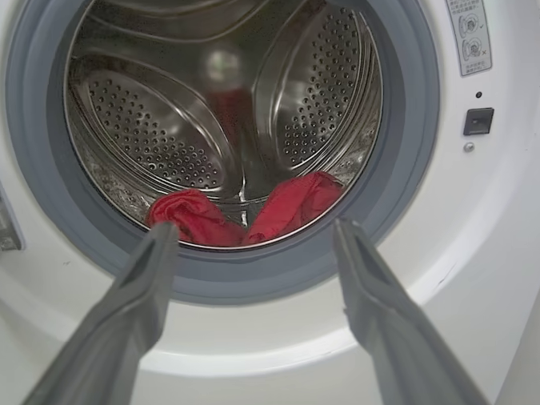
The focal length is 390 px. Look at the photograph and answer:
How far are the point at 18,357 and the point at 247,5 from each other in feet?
1.83

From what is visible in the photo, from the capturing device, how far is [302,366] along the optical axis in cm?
43.2

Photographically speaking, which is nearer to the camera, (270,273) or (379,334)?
(379,334)

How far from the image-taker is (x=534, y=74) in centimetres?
30.9

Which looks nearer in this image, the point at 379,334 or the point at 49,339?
the point at 379,334

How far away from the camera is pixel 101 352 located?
0.237ft

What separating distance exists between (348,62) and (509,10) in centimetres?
41.3

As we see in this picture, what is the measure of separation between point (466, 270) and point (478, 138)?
12.9 cm

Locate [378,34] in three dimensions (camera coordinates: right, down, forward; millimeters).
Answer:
(86, -135, 323)

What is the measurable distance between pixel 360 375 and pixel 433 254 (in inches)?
6.51

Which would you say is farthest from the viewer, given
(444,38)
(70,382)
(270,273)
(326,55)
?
(326,55)

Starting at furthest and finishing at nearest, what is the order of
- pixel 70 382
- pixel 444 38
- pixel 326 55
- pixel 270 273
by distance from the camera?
pixel 326 55, pixel 270 273, pixel 444 38, pixel 70 382

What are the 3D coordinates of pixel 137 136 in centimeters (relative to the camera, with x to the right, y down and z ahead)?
(-24.0, -11.7, 71.0)

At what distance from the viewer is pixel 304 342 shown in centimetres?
43.7

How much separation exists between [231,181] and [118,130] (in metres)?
0.22

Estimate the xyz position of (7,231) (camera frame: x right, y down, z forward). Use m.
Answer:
(-0.228, 0.026, 0.336)

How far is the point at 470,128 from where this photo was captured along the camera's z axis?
1.117 ft

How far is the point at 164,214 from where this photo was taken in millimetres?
508

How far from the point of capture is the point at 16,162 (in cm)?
31.2

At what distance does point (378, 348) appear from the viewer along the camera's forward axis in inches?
2.87

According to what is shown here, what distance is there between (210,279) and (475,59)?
11.91 inches

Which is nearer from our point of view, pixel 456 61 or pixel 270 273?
pixel 456 61

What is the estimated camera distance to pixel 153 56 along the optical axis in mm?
630
